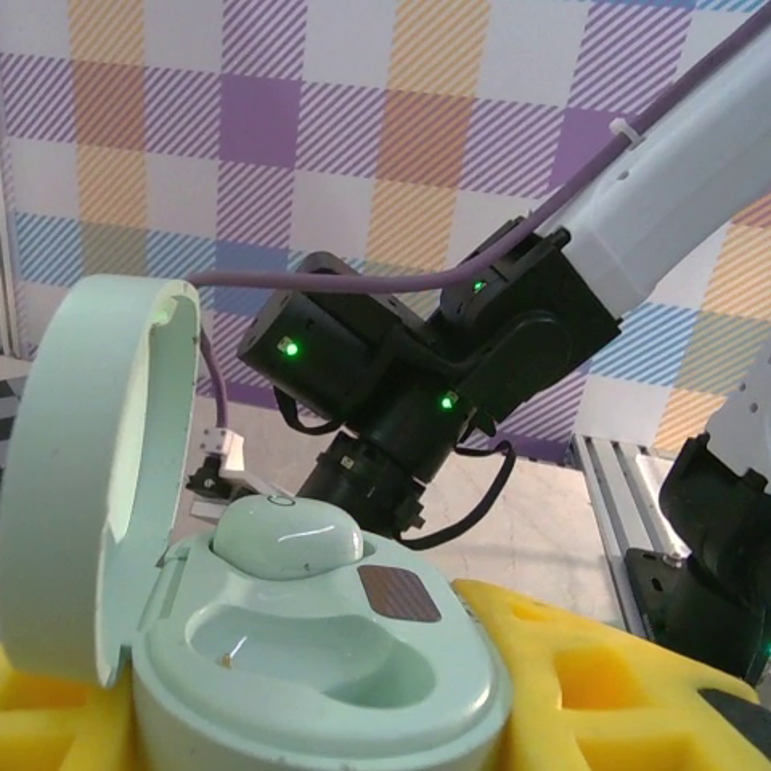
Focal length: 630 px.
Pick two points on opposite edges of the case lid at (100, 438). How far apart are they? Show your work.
Actual size ≈ 3.9 cm
Edges: (53, 675), (133, 278)
Size in the image = √((133 - 53)² + (675 - 278)²) = 405 px
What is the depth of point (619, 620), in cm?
45.5
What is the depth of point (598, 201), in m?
0.28
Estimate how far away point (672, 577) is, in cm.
48.7
